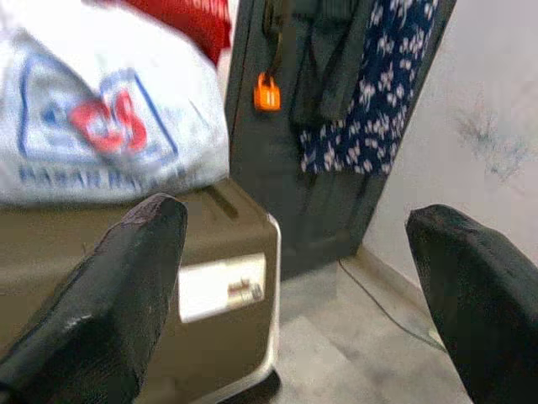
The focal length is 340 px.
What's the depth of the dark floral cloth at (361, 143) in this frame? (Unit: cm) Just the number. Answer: 108.8
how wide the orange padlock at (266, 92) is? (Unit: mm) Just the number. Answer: 63
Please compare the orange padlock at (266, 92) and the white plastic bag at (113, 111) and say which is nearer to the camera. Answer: white plastic bag
